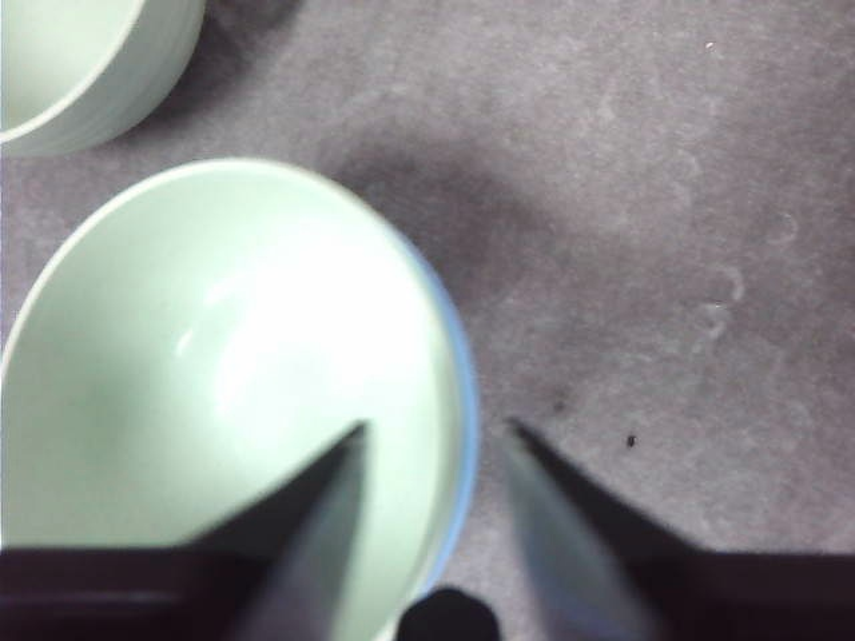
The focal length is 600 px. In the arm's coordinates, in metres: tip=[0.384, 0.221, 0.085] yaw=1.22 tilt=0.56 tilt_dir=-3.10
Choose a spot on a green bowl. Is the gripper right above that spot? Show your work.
Green bowl: at (226, 374)
Spot straight below the gripper: (461, 430)
Error right in the image ≈ -0.092 m
Error up in the image ≈ 0.016 m
Image right, in the arm's axes = (cos(yaw), sin(yaw)) = (cos(1.22), sin(1.22)) = (0.344, 0.939)
Image up, in the arm's axes = (-sin(yaw), cos(yaw)) = (-0.939, 0.344)
Move = error right * image right + error up * image up = -0.092 * (0.344, 0.939) + 0.016 * (-0.939, 0.344) = (-0.047, -0.081) m
Goal = tip + move = (0.384, 0.221) + (-0.047, -0.081) = (0.337, 0.140) m
Length of the move = sqrt((-0.047)^2 + (-0.081)^2) = 0.094 m
Lined up (within 0.02 m)? 0.094 >= 0.02, so no
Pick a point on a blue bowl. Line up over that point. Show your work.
Blue bowl: at (469, 389)
Spot straight below the gripper: (461, 430)
Error right in the image ≈ 0.002 m
Error up in the image ≈ 0.011 m
Image right, in the arm's axes = (cos(yaw), sin(yaw)) = (cos(1.22), sin(1.22)) = (0.344, 0.939)
Image up, in the arm's axes = (-sin(yaw), cos(yaw)) = (-0.939, 0.344)
Move = error right * image right + error up * image up = 0.002 * (0.344, 0.939) + 0.011 * (-0.939, 0.344) = (-0.010, 0.006) m
Goal = tip + move = (0.384, 0.221) + (-0.010, 0.006) = (0.374, 0.227) m
Length of the move = sqrt((-0.010)^2 + 0.006^2) = 0.012 m
Lined up before moving (within 0.02 m)? 0.012 < 0.02, so yes
